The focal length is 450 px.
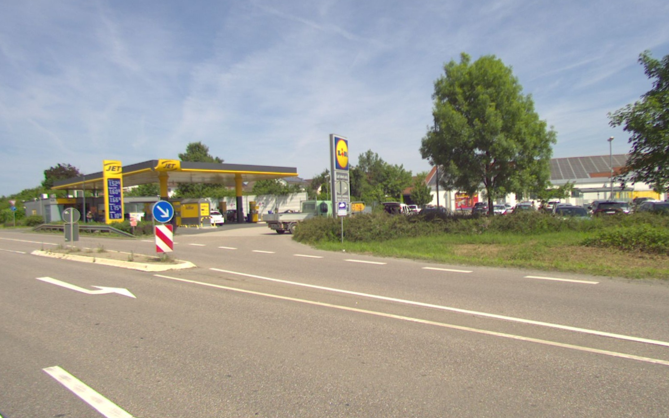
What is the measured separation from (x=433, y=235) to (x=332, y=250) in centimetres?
439

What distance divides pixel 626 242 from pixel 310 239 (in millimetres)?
13581

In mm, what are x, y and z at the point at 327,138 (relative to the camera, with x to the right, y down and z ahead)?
(-390, -4121, 27106)

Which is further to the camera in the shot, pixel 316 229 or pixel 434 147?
pixel 316 229

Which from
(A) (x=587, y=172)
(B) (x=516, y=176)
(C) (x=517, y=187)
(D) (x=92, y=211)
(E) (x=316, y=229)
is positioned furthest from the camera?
(A) (x=587, y=172)

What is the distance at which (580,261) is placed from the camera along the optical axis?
12507mm

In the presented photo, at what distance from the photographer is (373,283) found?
968cm

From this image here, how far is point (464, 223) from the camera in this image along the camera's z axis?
60.9 ft

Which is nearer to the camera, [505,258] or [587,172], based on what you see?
[505,258]

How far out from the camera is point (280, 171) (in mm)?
49801

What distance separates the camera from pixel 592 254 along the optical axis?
13075 millimetres

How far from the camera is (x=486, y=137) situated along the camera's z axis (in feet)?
56.9

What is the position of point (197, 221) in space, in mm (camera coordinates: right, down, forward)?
(-12144, 1079, 40884)

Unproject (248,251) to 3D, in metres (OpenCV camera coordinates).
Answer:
(-3.74, 1.80, 19.99)

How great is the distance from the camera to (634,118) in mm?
17475

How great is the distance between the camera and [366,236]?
20.1m

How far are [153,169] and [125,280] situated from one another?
3118 cm

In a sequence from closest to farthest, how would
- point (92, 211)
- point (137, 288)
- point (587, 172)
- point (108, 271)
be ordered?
point (137, 288)
point (108, 271)
point (92, 211)
point (587, 172)

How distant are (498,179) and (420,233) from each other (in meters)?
4.21

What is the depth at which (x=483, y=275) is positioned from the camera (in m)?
10.6

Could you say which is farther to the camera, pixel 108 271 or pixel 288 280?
pixel 108 271

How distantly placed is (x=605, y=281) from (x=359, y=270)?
5.82 m

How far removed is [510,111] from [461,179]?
3.28 m
